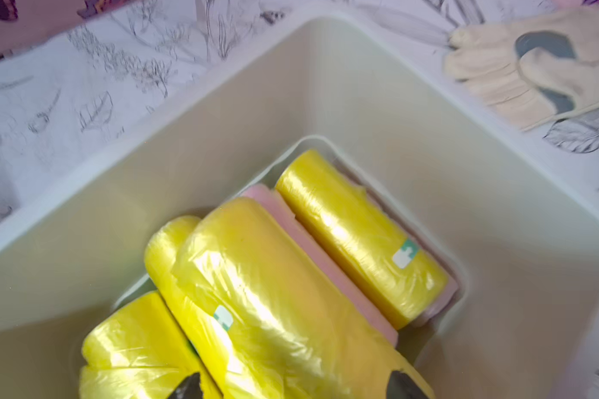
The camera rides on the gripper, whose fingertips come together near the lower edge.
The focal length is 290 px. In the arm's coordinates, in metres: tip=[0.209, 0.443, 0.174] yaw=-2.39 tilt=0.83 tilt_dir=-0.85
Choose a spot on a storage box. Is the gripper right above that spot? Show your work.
Storage box: at (203, 120)
Where the gripper would land: (295, 382)
Offset right in the image ~ -0.050 m
Offset up in the image ~ 0.116 m
Image right, in the arm's axes = (cos(yaw), sin(yaw)) = (cos(-2.39), sin(-2.39)) = (-0.731, -0.683)
Image up, in the arm's axes = (-sin(yaw), cos(yaw)) = (0.683, -0.731)
Move = offset right * image right + offset up * image up = -0.050 * (-0.731, -0.683) + 0.116 * (0.683, -0.731) = (0.116, -0.051) m
Goal = tip + move = (0.209, 0.443) + (0.116, -0.051) = (0.325, 0.392) m
Length of the move = sqrt(0.116**2 + (-0.051)**2) = 0.127 m
Lined up (within 0.02 m)? 0.127 >= 0.02, so no
